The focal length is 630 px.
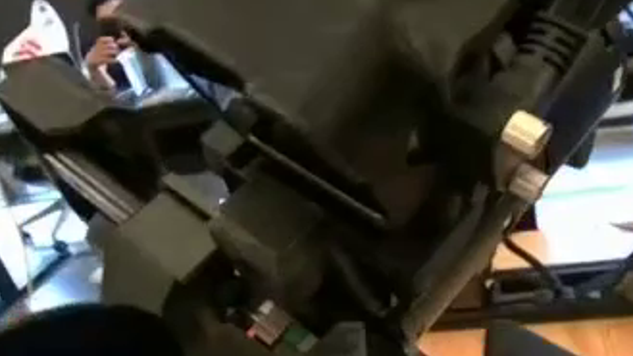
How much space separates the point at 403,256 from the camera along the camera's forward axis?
0.428ft

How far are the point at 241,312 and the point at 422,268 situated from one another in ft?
0.137

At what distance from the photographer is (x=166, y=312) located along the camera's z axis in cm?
13.0

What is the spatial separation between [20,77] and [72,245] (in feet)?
11.661

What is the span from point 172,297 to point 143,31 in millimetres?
56

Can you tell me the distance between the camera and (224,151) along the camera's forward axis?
0.139 meters

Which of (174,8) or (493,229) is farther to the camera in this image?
(493,229)

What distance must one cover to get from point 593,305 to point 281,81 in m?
0.548

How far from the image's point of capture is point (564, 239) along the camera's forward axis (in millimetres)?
679

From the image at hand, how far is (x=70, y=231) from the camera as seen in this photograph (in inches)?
139.10

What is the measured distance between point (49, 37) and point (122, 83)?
1225 mm

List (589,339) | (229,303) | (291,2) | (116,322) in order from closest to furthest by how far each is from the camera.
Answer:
(291,2) < (116,322) < (229,303) < (589,339)

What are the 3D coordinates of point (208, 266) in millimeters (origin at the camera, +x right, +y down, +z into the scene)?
(-23, 19, 135)

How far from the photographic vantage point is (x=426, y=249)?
0.133 metres

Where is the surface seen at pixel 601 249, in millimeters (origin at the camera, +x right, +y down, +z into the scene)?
(303, 75, 637)

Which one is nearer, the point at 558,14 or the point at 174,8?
the point at 174,8

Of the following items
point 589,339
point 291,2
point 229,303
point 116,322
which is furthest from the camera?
point 589,339

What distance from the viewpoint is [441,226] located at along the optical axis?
13.4cm

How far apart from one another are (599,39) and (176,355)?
11.4 centimetres

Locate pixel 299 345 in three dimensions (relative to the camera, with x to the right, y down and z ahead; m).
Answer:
(-0.004, 0.036, 0.130)

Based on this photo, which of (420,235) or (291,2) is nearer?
(291,2)

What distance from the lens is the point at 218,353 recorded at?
0.134 meters

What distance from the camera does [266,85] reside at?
0.304 feet
